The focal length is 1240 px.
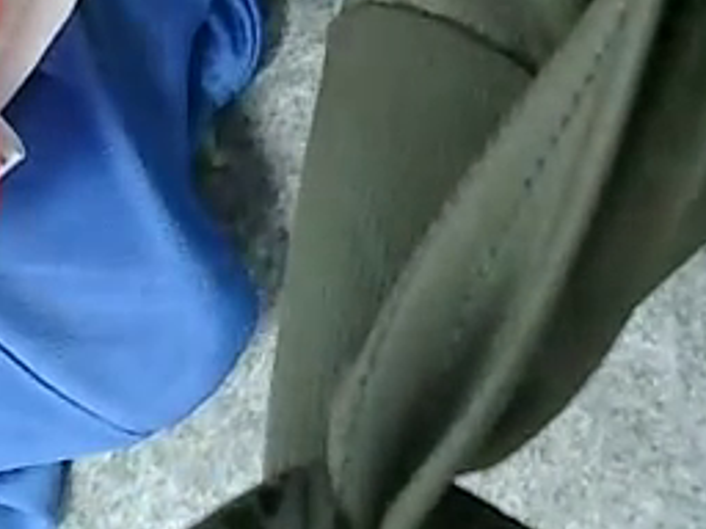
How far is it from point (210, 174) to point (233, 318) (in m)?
0.036

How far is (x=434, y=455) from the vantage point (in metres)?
0.126

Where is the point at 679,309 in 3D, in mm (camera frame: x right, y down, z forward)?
(59, 8, 223)

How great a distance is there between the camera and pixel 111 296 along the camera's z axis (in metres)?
0.226

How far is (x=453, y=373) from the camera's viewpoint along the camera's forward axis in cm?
12.8

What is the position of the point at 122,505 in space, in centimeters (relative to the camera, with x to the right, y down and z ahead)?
(-4.8, 5.0, 26.1)

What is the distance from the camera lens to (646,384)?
0.739 ft

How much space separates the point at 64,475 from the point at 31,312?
0.049m

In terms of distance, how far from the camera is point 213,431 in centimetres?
25.3

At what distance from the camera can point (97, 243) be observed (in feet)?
0.731

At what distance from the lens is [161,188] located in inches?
8.59

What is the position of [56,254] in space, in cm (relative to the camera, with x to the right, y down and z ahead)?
(-5.3, -0.2, 22.6)

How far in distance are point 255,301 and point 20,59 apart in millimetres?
58

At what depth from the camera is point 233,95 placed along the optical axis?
238 mm

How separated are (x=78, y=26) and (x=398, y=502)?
0.122 m

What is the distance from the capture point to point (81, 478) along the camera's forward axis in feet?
0.864
